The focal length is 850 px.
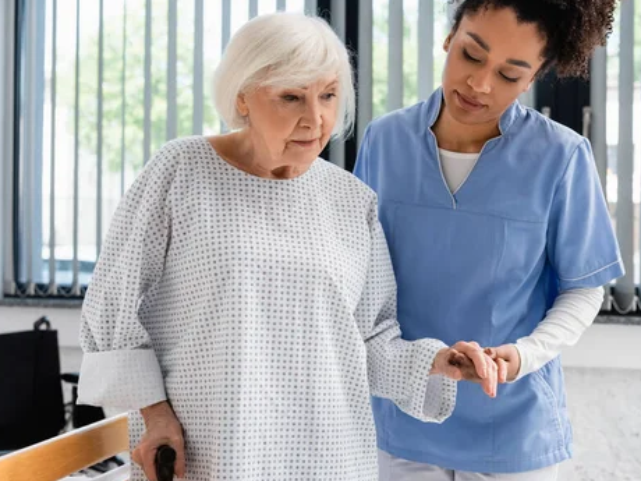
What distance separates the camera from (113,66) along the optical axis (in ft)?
11.8

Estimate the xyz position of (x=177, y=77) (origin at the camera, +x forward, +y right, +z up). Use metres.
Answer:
(3.54, -0.60, 0.68)

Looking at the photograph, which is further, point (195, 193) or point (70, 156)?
point (70, 156)

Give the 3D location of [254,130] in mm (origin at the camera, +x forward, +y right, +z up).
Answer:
(1193, -93, 155)

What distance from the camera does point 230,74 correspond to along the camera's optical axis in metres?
1.17

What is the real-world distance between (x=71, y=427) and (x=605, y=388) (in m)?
2.04

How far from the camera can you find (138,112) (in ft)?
11.7

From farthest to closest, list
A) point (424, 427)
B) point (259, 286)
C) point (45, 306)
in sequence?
point (45, 306), point (424, 427), point (259, 286)

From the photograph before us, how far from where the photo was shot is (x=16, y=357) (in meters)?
3.13

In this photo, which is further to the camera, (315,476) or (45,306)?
(45,306)

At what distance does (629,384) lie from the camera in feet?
9.96

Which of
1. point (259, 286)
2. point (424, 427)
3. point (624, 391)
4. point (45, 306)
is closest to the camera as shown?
point (259, 286)

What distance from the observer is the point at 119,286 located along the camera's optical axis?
113 centimetres

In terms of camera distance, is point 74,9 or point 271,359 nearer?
point 271,359

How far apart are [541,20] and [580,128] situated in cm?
193

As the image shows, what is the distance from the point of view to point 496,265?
137 centimetres

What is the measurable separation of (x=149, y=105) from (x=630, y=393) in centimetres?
220

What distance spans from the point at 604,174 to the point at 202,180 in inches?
89.4

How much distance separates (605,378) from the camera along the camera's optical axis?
3052mm

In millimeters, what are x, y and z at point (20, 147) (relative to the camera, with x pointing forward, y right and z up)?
(3751, -1329, 413)

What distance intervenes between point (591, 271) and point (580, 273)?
2cm

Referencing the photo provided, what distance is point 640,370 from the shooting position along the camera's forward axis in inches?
119

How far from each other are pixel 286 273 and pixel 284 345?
97 millimetres
